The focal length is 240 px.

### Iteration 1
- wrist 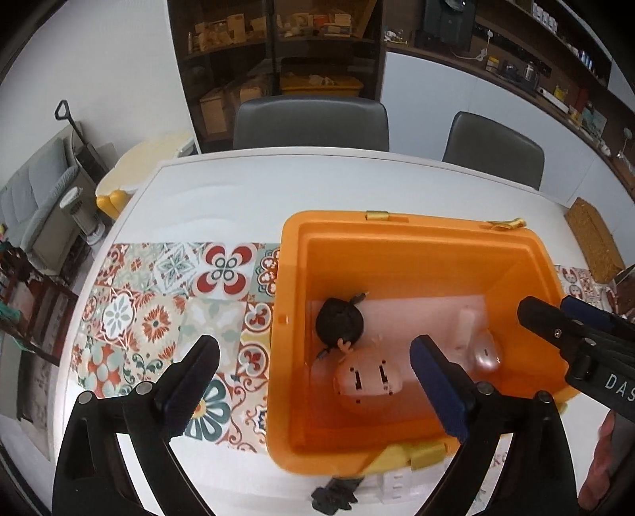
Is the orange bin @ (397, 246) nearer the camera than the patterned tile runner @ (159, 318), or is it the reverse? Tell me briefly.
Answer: It's the orange bin.
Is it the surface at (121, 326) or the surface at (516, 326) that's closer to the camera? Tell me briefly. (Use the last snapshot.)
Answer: The surface at (516, 326) is closer.
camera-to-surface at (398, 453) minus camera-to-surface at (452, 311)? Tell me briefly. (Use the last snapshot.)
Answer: About -19 centimetres.

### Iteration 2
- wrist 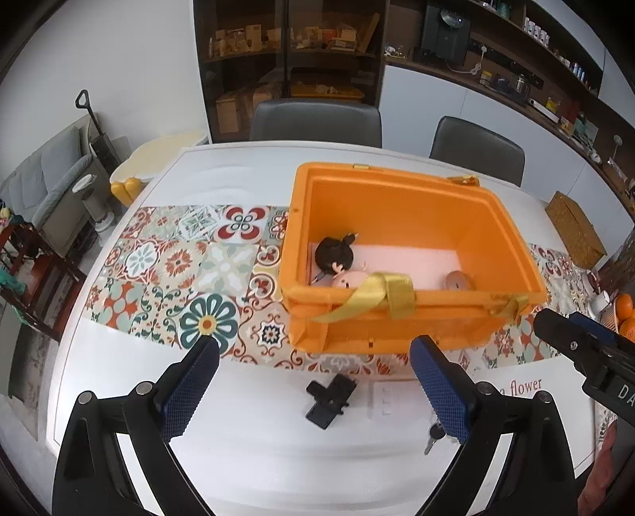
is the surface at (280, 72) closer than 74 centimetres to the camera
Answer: no
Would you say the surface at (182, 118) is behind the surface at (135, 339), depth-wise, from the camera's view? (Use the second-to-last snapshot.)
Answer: yes
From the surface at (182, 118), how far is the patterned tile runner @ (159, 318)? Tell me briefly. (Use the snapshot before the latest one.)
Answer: I'd say 144 centimetres.
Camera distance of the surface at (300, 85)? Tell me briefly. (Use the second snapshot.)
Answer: The depth is 105 centimetres.
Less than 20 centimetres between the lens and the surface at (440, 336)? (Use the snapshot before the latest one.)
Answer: no
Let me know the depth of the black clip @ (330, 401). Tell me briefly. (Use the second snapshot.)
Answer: It's roughly 23 centimetres from the lens.
